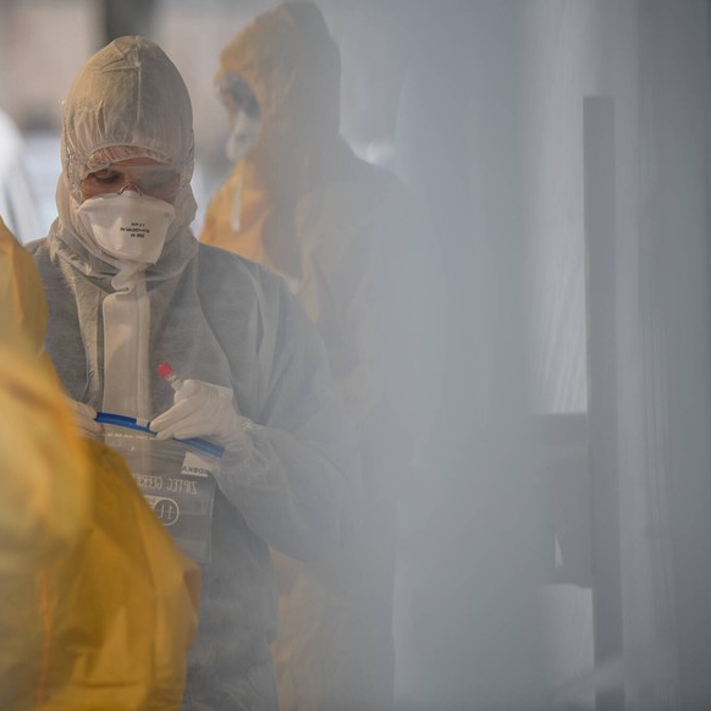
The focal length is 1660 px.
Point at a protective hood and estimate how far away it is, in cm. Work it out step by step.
Position in the image: (106, 132)
Opposite edges: (114, 274), (133, 37)
Size in the image = √((133 − 114)² + (274 − 37)²) = 238 px
True size ≈ 34.1 cm
Distance = focal length × true size ÷ size in the image = 1660 × 34.1 ÷ 238 = 237.8 cm
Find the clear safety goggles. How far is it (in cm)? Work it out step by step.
Position in the image: (133, 178)
Opposite edges: (82, 180), (181, 178)
Size in the image = √((181 − 82)² + (180 − 178)²) = 99 px
True size ≈ 14.0 cm
Distance = focal length × true size ÷ size in the image = 1660 × 14.0 ÷ 99 = 234.7 cm
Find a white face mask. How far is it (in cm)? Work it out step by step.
Position in the image: (127, 225)
Opposite edges: (77, 209), (165, 235)
Size in the image = √((165 − 77)² + (235 − 209)²) = 92 px
True size ≈ 13.0 cm
Distance = focal length × true size ÷ size in the image = 1660 × 13.0 ÷ 92 = 234.6 cm
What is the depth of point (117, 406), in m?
2.380
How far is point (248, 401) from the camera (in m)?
2.429
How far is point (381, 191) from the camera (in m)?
2.591
